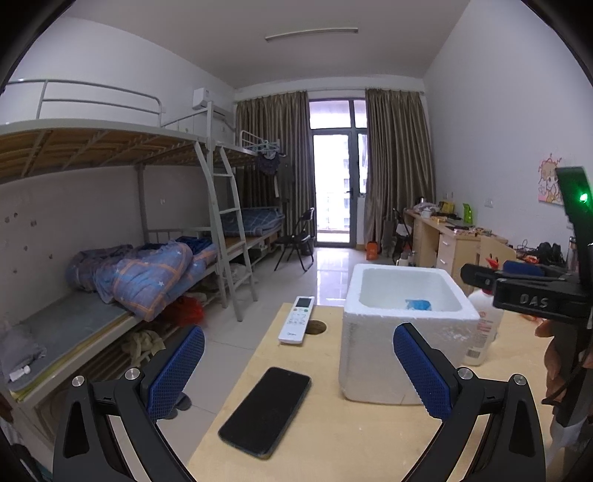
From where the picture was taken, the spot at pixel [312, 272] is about 2.84 metres away.
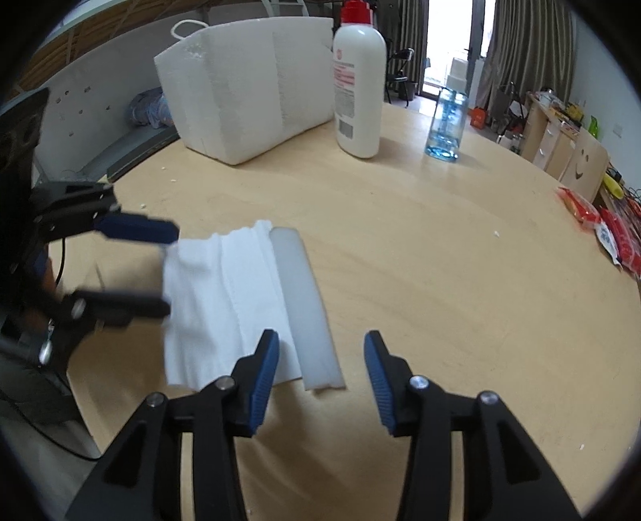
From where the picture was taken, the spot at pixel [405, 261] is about 0.16 metres away.
